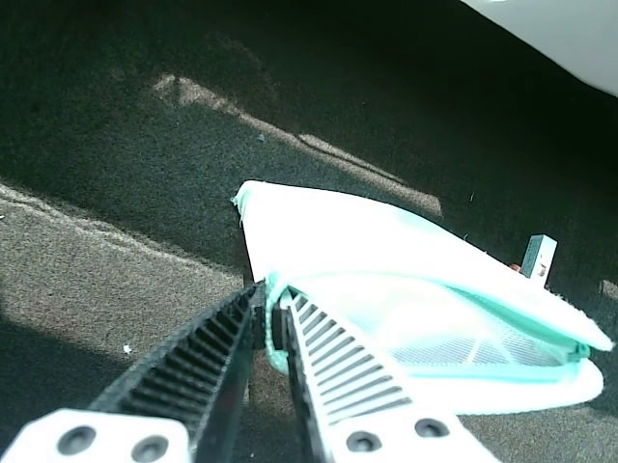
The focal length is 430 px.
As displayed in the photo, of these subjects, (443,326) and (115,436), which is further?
(443,326)

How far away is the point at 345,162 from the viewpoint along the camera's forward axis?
33.2 centimetres

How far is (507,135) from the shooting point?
36.7 cm

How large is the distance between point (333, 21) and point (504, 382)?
0.946 feet

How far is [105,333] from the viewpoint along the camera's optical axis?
0.282 metres

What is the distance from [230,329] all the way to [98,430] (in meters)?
0.050

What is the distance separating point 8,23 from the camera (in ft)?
0.948

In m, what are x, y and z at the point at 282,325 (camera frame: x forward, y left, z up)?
(0.132, 0.008, -0.025)

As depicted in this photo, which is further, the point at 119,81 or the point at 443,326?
the point at 119,81

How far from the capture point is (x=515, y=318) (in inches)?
7.73

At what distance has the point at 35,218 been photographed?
280 mm

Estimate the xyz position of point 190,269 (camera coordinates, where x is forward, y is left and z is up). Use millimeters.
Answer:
(298, 81, -17)

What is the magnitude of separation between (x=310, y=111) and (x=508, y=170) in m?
0.173

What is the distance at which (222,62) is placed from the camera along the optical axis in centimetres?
31.9

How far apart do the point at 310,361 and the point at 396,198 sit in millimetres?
253

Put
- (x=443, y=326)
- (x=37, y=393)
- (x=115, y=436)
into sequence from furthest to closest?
(x=37, y=393), (x=443, y=326), (x=115, y=436)

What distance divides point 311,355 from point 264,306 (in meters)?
0.038

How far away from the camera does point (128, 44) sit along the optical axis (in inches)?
12.02

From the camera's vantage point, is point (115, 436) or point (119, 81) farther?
point (119, 81)

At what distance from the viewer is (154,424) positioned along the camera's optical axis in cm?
7.3

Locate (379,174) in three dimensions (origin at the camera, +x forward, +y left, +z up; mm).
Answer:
(337, -55, 54)

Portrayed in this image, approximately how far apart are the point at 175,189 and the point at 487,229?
24.4 centimetres

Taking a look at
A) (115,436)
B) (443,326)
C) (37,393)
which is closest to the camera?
(115,436)
